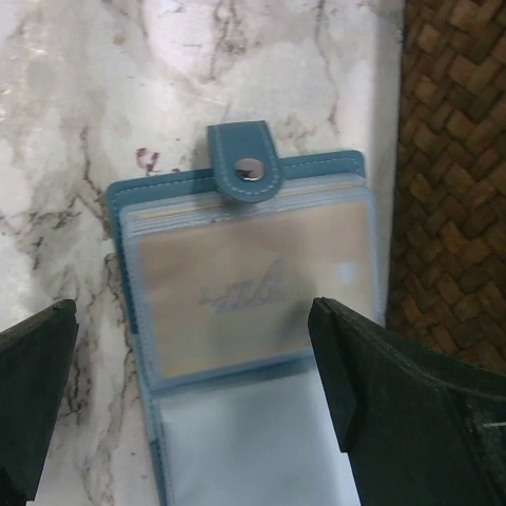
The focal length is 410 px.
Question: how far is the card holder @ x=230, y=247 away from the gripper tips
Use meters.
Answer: Approximately 0.026 m.

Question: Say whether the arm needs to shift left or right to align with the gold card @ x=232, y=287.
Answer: Right.

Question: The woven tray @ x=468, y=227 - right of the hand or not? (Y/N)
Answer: Y.

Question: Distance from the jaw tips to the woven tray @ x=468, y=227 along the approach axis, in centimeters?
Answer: Approximately 1.2 cm.

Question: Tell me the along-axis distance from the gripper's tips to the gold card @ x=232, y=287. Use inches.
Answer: Approximately 0.3 in.

